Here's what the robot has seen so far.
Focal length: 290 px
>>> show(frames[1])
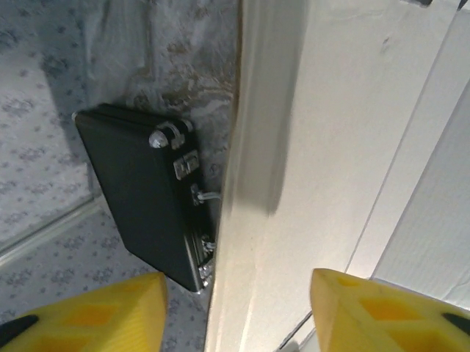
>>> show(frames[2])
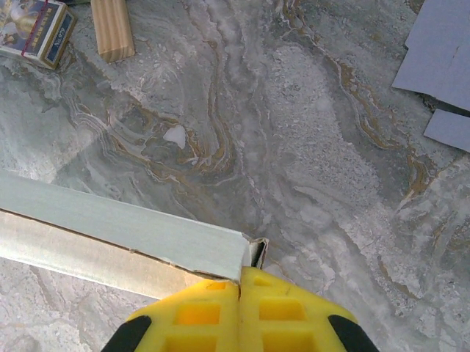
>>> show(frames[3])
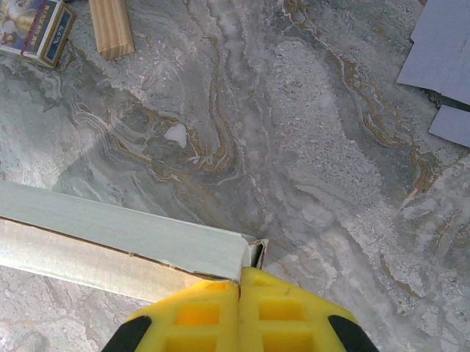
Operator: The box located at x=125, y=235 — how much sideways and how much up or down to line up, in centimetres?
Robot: left 3.8; up 1.3
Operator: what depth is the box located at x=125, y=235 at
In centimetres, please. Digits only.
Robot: 9.5
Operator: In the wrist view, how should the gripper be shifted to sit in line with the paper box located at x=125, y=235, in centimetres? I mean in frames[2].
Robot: left 3.8; up 1.4
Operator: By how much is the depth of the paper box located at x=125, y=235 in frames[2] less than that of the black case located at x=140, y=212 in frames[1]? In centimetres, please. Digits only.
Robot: 35.4
